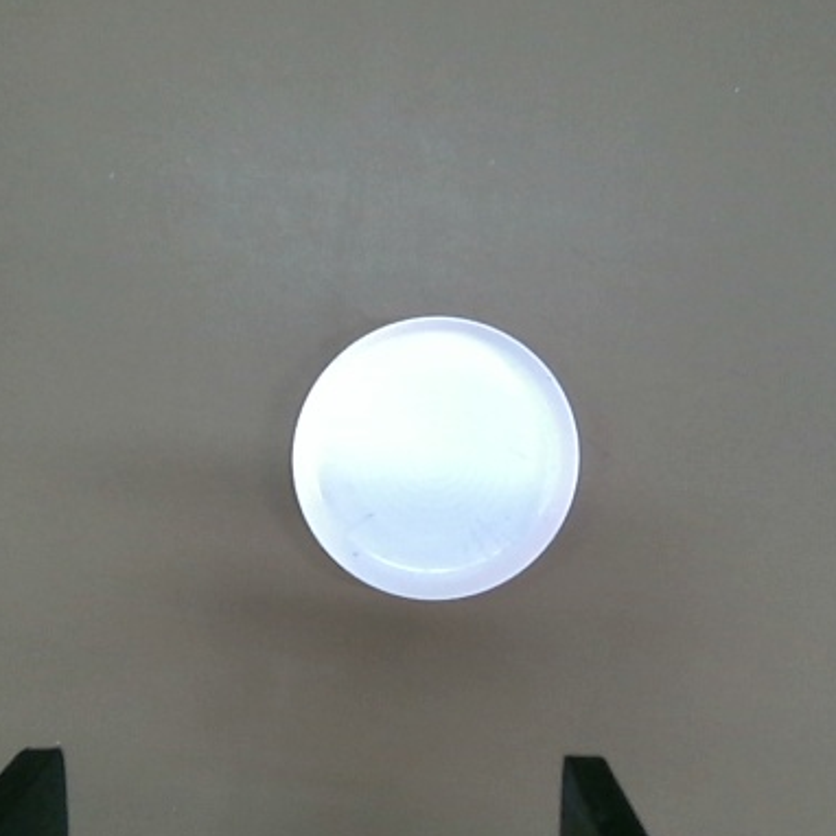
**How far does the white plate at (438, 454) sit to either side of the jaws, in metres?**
Right 0.054 m

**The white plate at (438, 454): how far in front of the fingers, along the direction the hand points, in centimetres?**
39.4 cm

